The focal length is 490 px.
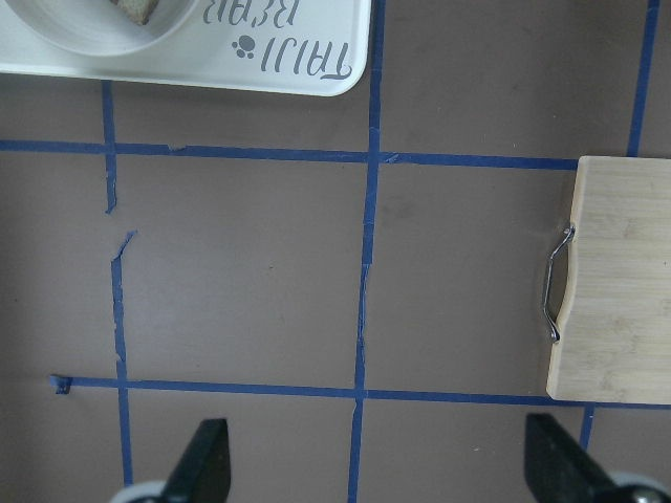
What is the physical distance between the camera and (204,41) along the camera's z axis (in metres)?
0.429

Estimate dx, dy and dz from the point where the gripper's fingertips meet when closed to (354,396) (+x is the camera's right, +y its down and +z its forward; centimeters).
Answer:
(0.6, 9.1, 34.0)

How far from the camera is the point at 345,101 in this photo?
43.9 cm

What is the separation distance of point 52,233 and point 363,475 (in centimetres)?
39.7

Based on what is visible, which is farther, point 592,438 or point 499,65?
point 592,438

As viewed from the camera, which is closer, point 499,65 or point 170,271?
point 499,65

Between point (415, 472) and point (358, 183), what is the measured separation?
310mm

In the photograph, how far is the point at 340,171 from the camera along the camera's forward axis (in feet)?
1.485

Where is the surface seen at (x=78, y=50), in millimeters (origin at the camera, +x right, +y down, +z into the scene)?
(-227, -176, 425)

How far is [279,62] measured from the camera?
0.432m

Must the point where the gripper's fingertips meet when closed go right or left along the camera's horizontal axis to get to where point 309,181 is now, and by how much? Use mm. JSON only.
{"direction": "left", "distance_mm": 38}

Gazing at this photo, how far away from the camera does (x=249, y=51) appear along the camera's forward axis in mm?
430

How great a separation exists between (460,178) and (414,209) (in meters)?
0.050

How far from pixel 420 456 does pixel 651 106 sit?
40.4 cm

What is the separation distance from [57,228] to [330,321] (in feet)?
0.907

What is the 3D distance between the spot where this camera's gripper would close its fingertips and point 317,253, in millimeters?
316

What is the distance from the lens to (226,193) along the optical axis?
1.498 ft

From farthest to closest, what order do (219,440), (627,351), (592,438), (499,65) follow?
(592,438) > (627,351) > (499,65) > (219,440)

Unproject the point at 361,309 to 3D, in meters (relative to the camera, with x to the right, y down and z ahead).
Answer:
(0.023, 0.057, 0.480)

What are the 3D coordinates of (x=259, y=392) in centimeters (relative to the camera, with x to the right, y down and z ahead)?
(-8.0, 14.5, 50.1)

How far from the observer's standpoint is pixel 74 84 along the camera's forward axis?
1.440 feet

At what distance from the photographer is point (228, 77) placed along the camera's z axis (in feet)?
1.425

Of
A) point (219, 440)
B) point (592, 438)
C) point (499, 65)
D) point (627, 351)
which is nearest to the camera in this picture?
point (219, 440)

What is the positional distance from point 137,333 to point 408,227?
0.944 feet

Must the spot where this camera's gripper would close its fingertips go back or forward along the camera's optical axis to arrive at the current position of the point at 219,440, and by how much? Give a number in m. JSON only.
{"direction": "back", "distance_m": 0.026}

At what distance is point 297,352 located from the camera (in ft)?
1.610
